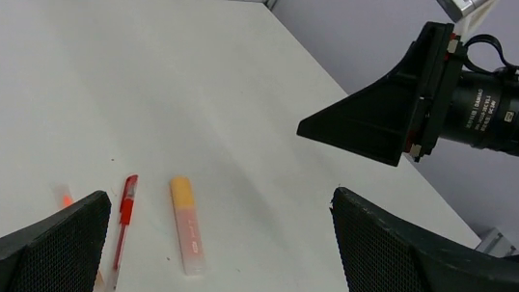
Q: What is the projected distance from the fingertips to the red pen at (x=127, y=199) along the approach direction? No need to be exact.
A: 14 centimeters
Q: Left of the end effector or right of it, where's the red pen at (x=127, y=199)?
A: left
